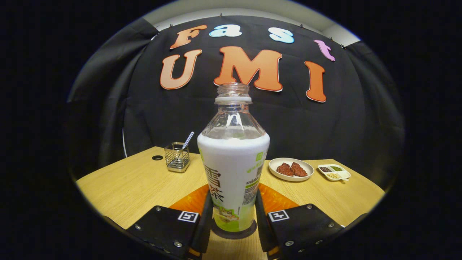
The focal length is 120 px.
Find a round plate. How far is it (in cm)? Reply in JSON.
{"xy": [276, 161], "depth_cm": 47.8}
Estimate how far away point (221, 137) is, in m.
0.08
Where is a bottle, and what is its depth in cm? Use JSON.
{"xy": [233, 139], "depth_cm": 7.7}
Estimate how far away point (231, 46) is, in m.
0.49
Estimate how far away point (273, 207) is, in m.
0.08
